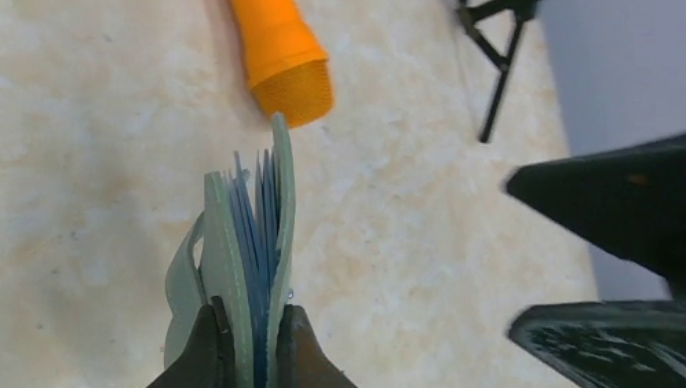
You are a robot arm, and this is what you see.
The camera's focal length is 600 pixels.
Operator: Which would the camera see as farther away: point 584,233 or the card holder at 256,235?
A: the card holder at 256,235
B: point 584,233
Robot: B
Operator: Which would the camera see as farther away: point 570,281 or point 40,237?
A: point 570,281
B: point 40,237
Robot: A
Operator: Which would the camera see as farther away: point 29,136 or point 480,218?
A: point 29,136
B: point 480,218
Robot: B
Operator: How far is point 570,281 located from the card holder at 256,235?
A: 22.8 inches
B: 12.2 inches
C: 42.5 inches
Robot: A
Operator: Guess how far point 444,139 is from the lens.
A: 12.0 inches
B: 20.3 inches
Robot: B
